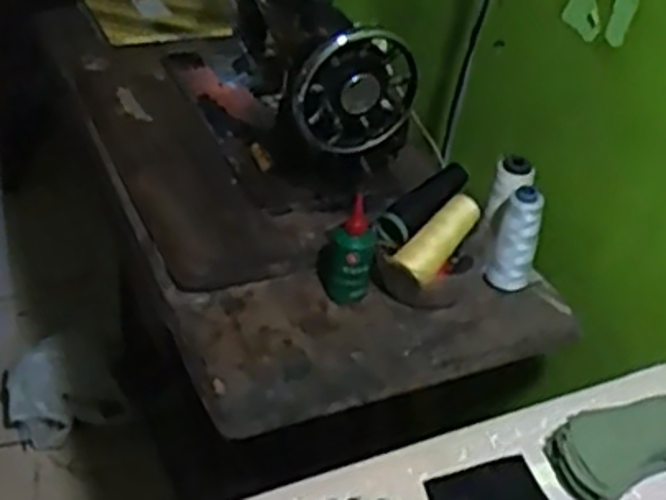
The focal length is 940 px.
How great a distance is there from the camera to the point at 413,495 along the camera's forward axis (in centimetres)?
74.1

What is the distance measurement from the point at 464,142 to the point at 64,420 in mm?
873

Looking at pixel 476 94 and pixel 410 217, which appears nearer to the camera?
pixel 410 217

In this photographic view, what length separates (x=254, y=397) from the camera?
0.833 m

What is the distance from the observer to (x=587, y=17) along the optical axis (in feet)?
2.967

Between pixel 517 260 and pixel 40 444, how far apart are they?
0.992m

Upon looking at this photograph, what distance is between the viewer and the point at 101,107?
116.2 cm

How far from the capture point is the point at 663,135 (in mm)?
861

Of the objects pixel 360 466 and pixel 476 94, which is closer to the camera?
pixel 360 466

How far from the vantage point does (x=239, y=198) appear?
1.025m

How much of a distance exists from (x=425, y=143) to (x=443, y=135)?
4.0cm

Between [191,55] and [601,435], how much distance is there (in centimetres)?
77.1

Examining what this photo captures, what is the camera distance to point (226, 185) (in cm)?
105.3

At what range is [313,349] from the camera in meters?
0.886

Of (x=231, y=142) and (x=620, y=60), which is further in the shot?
(x=231, y=142)

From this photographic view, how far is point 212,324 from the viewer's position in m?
0.900

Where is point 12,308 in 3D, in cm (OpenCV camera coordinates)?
(-61.3, 11.0, 182.9)

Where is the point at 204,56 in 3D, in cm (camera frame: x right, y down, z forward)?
(-17.4, -26.3, 126.8)

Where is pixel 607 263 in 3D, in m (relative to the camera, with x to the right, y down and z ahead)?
(0.290, 0.014, 0.990)

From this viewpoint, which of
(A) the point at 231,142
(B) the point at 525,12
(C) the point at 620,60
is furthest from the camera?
(A) the point at 231,142

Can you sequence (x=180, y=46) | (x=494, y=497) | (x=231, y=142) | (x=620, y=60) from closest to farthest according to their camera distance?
(x=494, y=497), (x=620, y=60), (x=231, y=142), (x=180, y=46)

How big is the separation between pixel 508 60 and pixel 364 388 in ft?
1.360

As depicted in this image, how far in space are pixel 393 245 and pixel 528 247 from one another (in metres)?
0.137
